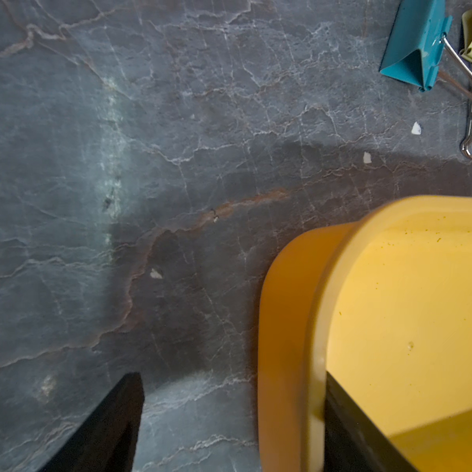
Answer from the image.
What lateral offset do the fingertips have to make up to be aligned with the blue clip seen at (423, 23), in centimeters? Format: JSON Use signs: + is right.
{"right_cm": 11.6}
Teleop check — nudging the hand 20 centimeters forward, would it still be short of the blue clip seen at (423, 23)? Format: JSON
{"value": false}
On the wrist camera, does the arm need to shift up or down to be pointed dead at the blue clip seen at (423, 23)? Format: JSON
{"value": "up"}
